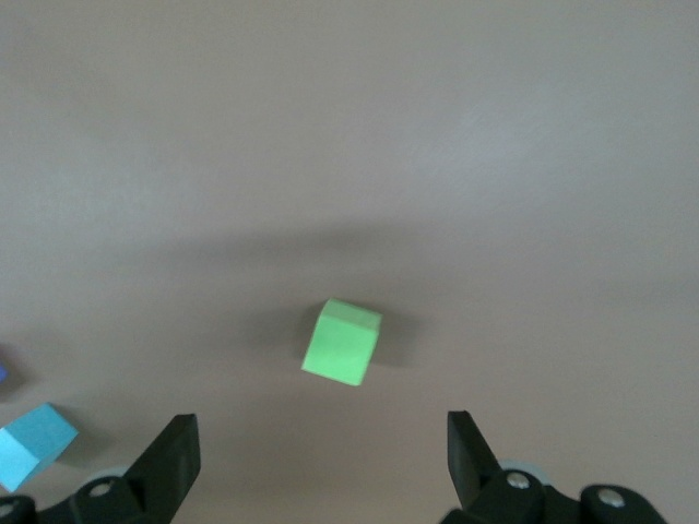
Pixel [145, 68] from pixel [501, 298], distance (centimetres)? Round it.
45

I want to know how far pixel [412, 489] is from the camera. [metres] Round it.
0.49

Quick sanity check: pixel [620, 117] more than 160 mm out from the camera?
yep

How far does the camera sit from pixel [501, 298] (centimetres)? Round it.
44

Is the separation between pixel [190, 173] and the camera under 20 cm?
nope

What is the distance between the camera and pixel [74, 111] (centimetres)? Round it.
47

